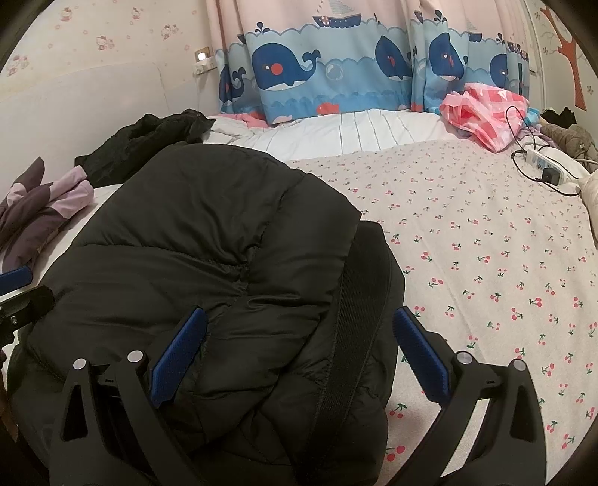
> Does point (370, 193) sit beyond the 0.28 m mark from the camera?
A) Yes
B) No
A
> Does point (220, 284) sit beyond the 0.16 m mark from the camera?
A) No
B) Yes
A
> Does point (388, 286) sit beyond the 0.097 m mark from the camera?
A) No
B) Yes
B
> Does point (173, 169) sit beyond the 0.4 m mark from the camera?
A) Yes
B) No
B
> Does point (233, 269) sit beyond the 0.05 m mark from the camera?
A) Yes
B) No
A
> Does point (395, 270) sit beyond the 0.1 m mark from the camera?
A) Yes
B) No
A
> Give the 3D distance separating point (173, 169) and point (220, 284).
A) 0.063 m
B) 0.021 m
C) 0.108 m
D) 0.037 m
C
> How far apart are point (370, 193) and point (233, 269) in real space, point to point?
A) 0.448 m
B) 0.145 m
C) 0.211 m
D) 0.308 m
D
